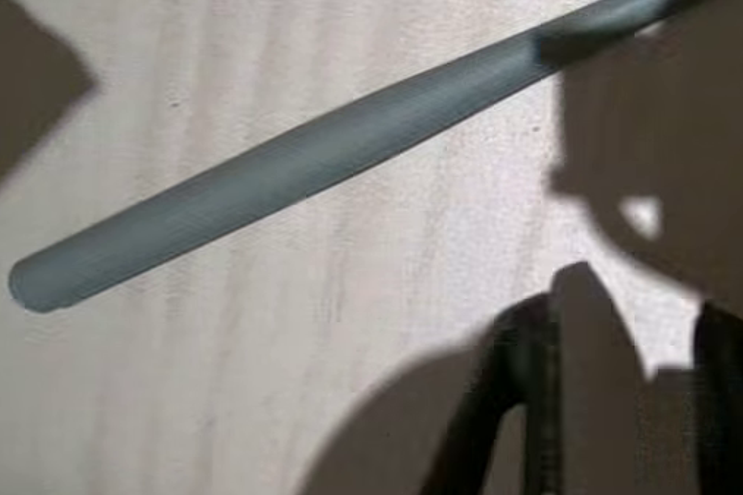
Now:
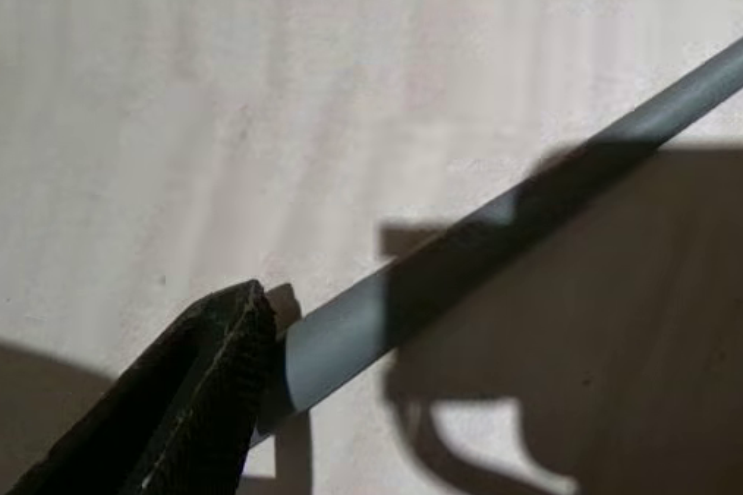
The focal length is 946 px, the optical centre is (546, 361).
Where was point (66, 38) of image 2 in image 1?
out of view
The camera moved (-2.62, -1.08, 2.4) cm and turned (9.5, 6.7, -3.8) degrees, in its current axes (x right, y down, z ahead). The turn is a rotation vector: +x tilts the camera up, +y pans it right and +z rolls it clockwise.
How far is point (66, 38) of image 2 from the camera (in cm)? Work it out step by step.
Match in image 1: out of view, so can't triangulate
Depth ≈ 13.7 cm
